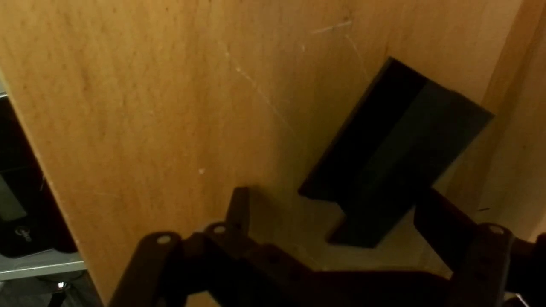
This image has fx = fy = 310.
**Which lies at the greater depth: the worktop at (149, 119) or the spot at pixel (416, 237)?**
The spot at pixel (416, 237)

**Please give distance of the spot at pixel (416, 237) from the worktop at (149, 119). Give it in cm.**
About 17.7 centimeters

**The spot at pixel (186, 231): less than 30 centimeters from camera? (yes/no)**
Yes

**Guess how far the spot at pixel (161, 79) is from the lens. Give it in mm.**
About 125 millimeters

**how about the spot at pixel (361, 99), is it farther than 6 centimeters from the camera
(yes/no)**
Yes

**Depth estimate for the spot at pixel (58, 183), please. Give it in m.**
About 0.141 meters

